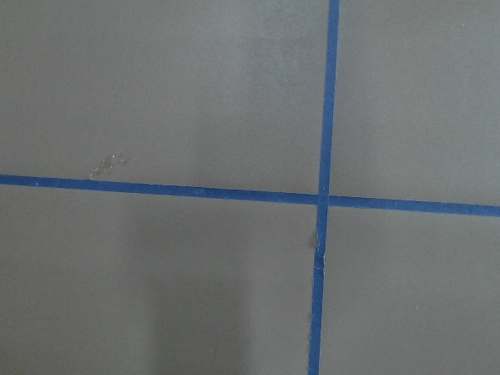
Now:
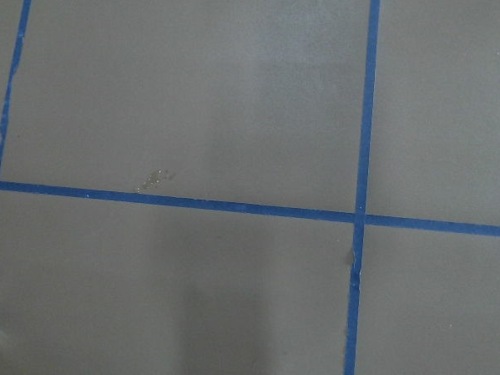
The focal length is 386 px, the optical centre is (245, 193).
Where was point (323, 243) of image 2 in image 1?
[286, 226]
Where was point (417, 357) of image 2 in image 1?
[383, 340]
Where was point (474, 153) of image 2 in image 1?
[439, 129]
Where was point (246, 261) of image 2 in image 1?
[206, 248]
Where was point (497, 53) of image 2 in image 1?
[462, 25]
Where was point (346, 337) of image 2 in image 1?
[311, 323]
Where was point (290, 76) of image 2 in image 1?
[249, 52]
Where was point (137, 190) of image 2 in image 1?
[89, 176]
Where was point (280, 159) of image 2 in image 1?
[239, 140]
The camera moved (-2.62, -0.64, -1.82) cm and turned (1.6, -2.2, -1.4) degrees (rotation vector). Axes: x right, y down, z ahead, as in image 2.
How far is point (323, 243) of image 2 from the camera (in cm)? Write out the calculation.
Same point in image 1: (286, 226)
Lens distortion: small
Without the rotation = (286, 226) rotated by (-1.6, 2.2, 1.4) degrees = (300, 238)
Parallax in x = 300 - 323 = -23 px
Pixels from centre = 300 - 245 = 55 px
Depth = (focal length * move right - pixels from centre * move ahead) / parallax = (386 * (-2.62) - 55 * (-1.82)) / (-23) = (-1011.32 - (-100.1)) / (-23) = -911.22 / (-23) = 39.6 cm
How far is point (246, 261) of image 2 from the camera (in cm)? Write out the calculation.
Same point in image 1: (206, 248)
Lens distortion: small
Without the rotation = (206, 248) rotated by (-1.6, 2.2, 1.4) degrees = (219, 258)
Parallax in x = 219 - 246 = -27 px
Pixels from centre = 219 - 245 = -26 px
Depth = (focal length * move right - pixels from centre * move ahead) / parallax = (386 * (-2.62) - (-26) * (-1.82)) / (-27) = (-1011.32 - 47.32) / (-27) = -1058.64 / (-27) = 39.2 cm
